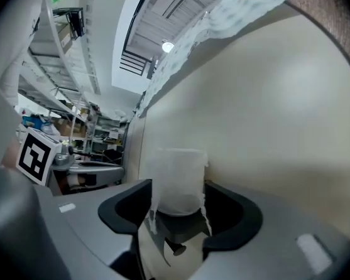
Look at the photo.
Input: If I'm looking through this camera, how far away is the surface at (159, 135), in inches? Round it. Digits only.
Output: 17
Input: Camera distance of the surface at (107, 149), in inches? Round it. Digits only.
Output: 113
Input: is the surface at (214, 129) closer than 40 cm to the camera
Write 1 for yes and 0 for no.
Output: 1
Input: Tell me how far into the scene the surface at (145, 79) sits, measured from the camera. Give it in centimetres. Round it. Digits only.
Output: 260
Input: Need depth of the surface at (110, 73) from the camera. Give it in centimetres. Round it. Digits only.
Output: 166
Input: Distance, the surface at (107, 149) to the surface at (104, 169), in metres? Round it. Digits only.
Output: 3.53
